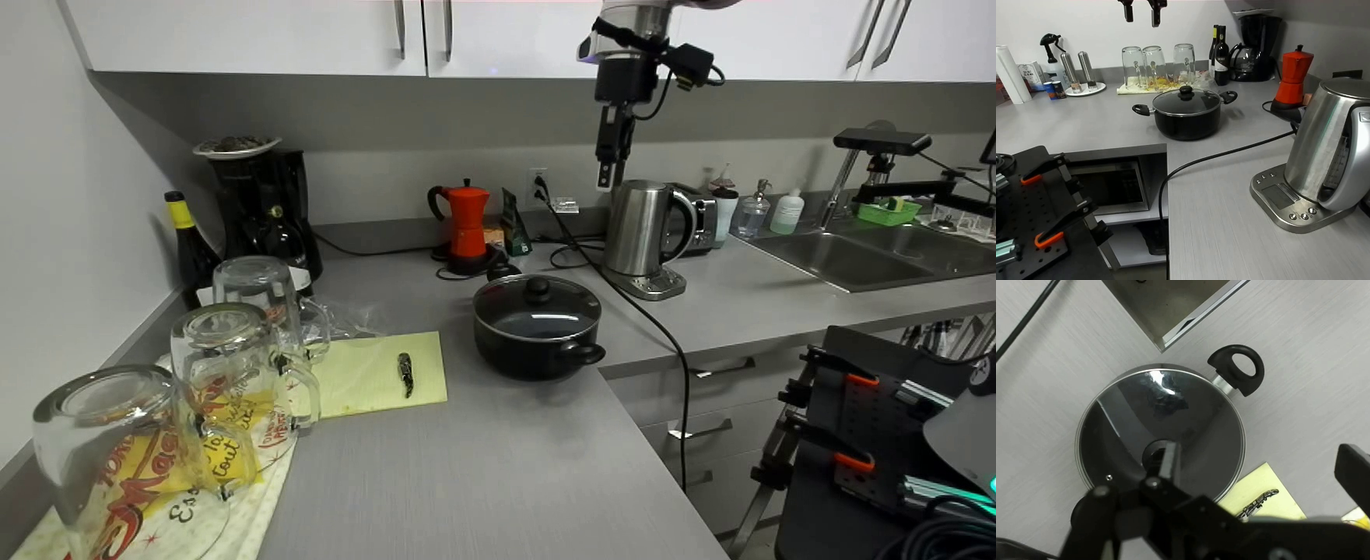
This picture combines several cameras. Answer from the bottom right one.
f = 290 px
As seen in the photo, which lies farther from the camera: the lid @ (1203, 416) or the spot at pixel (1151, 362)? The spot at pixel (1151, 362)
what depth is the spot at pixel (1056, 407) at Approx. 504 mm
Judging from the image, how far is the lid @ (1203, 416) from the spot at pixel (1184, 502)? Approx. 319 mm
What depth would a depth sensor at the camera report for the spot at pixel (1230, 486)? Approx. 439 mm
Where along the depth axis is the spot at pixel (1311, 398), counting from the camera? Approx. 524 mm
